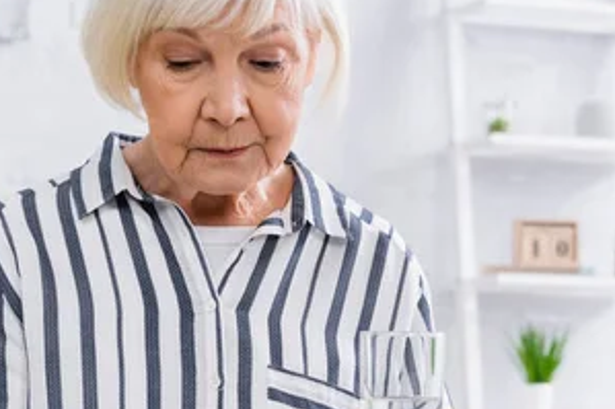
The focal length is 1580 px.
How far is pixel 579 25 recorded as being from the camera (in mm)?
3547

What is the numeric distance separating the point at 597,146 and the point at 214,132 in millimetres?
2088

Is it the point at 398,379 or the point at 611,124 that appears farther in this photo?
the point at 611,124

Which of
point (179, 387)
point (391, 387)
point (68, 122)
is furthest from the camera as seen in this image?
point (68, 122)

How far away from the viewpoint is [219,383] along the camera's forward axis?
1447 mm

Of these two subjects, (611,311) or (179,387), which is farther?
(611,311)

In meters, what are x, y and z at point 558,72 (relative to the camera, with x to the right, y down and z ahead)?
(0.57, -0.30, 3.59)

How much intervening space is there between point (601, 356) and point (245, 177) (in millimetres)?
2277

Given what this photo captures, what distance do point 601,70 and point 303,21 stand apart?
228 centimetres

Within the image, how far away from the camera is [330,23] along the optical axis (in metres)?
1.50

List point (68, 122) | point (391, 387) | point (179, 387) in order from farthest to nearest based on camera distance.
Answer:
point (68, 122)
point (179, 387)
point (391, 387)

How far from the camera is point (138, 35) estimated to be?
142cm

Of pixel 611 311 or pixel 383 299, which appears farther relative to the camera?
pixel 611 311

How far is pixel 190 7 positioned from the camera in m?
1.39

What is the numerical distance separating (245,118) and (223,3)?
0.11 metres

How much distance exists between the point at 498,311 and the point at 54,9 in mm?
1155

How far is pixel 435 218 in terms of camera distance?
11.4 ft

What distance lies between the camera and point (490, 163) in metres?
3.54

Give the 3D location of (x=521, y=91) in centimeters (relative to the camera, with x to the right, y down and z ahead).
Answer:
(48, -26, 356)

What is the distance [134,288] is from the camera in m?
1.47

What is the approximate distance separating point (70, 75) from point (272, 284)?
5.96 feet

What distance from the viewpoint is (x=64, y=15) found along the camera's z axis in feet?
10.7

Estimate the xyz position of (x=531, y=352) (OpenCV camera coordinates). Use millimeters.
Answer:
(481, 317, 3353)
